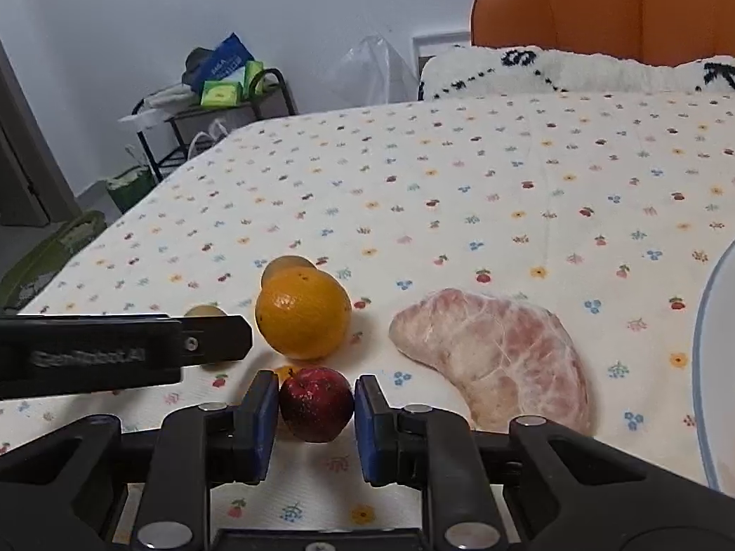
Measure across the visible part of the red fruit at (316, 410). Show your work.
True size: about 2.0 cm
Edge pixels: (316, 367), (316, 442)
Size in pixels = 442 - 367 = 75 px
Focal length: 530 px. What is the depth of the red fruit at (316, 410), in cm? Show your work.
Depth = focal length * true size / size in pixels = 530 * 2.0 / 75 = 14.1 cm
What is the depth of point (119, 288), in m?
0.32
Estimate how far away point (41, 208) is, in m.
2.65
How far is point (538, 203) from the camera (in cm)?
26.4
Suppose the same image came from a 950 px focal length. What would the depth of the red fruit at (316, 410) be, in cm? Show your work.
Depth = focal length * true size / size in pixels = 950 * 2.0 / 75 = 25.3 cm
